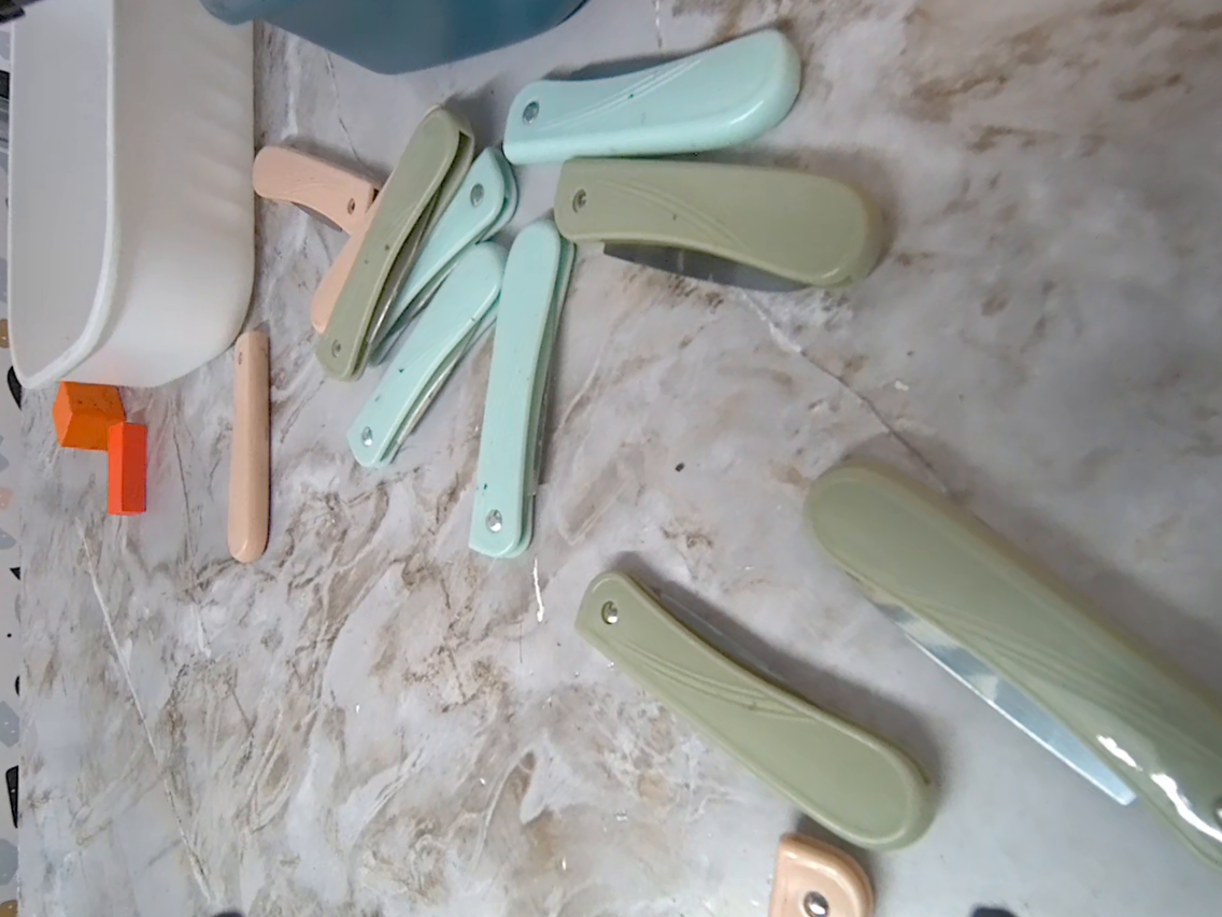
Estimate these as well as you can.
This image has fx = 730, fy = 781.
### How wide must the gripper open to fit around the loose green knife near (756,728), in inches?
0.8 in.

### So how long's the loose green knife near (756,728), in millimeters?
98 mm.

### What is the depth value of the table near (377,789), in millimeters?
278 mm.

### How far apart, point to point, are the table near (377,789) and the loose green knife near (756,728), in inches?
6.8 in.

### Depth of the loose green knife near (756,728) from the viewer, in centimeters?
16.7 cm.

